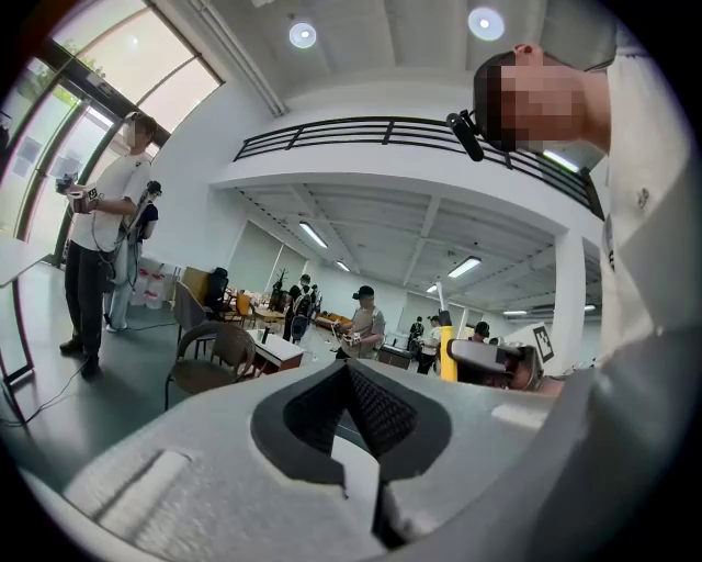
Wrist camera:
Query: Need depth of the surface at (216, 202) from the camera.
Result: ~9.6 ft
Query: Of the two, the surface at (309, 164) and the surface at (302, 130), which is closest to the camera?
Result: the surface at (309, 164)
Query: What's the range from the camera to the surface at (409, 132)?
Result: ~5.6 ft
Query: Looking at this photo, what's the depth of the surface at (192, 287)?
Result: ~9.2 ft
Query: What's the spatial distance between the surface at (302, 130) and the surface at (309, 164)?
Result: ~4.6 ft
